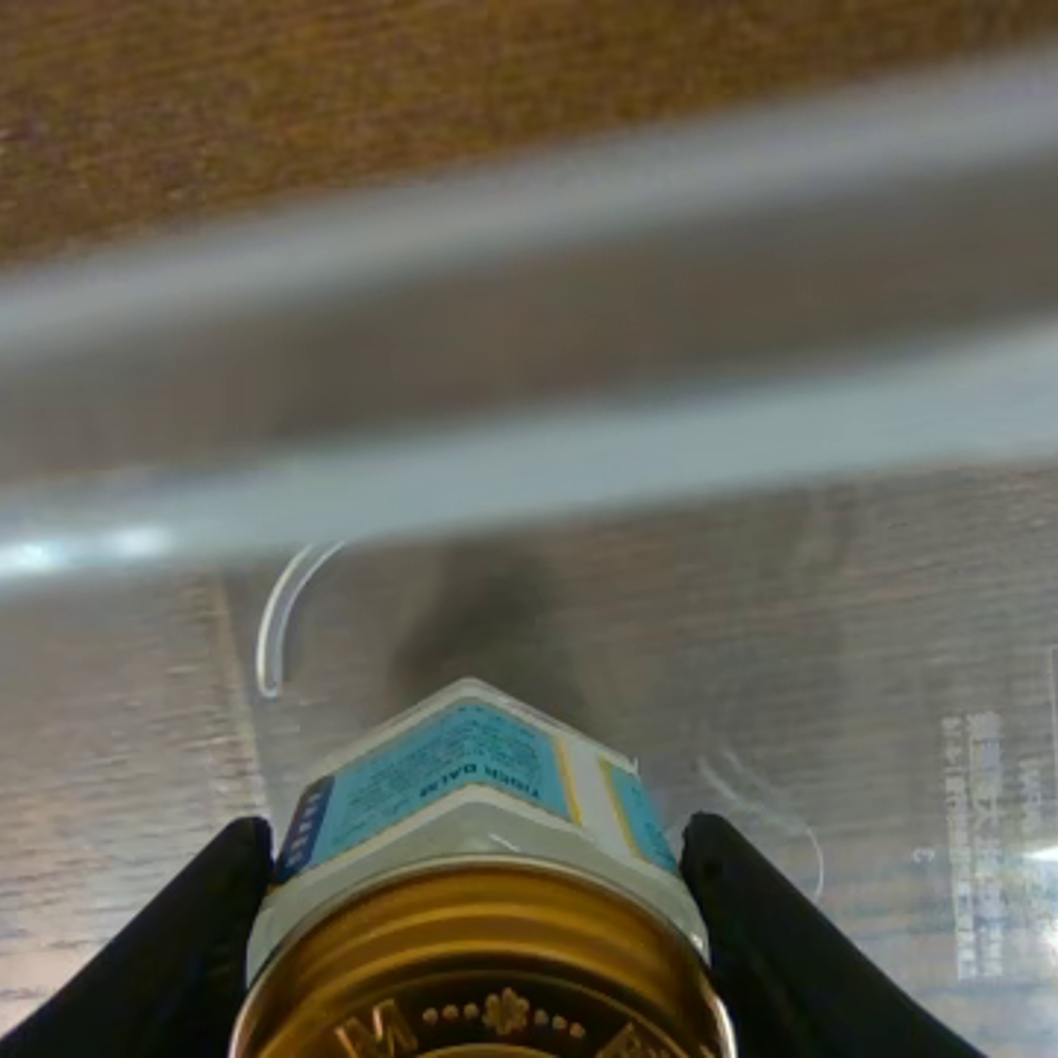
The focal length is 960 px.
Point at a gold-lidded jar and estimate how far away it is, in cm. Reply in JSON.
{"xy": [483, 956], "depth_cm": 6.5}
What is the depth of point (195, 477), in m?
0.124
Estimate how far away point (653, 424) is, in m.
0.114
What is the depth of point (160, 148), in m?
0.118
